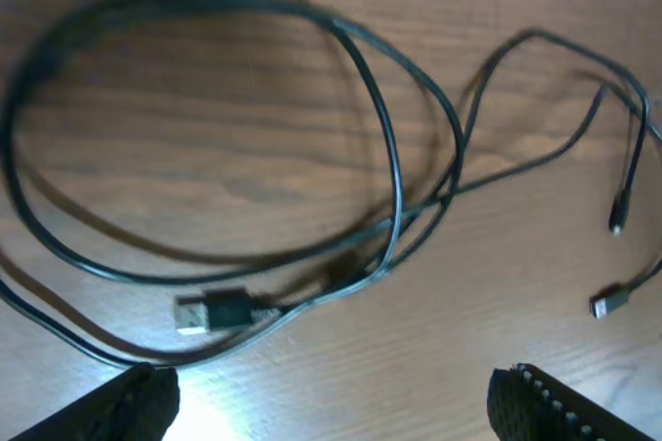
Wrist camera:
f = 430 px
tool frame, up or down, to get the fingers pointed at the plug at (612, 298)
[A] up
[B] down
B
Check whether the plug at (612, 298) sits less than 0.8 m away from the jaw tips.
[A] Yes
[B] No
A
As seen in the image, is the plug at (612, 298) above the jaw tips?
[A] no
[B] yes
B
